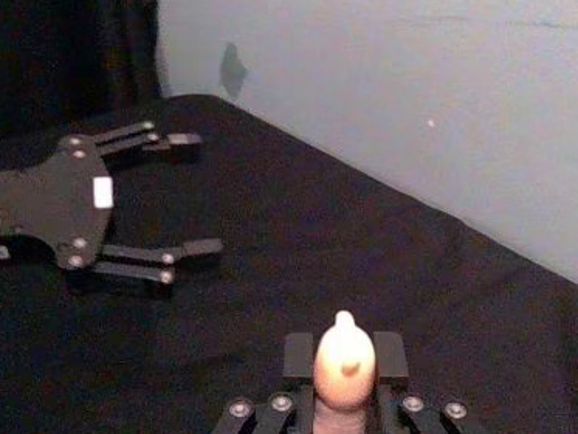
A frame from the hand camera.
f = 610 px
pixel (65, 47) to pixel (268, 261) depth separation - 40 cm
camera-to-pixel (267, 265) distance - 48 cm
direct distance pixel (90, 44)–pixel (95, 405) - 66 cm
pixel (58, 216) distance to camera - 30 cm
3D dist pixel (268, 261) to pixel (58, 216) - 21 cm
depth of pixel (95, 405) - 37 cm
depth to pixel (90, 44) - 89 cm
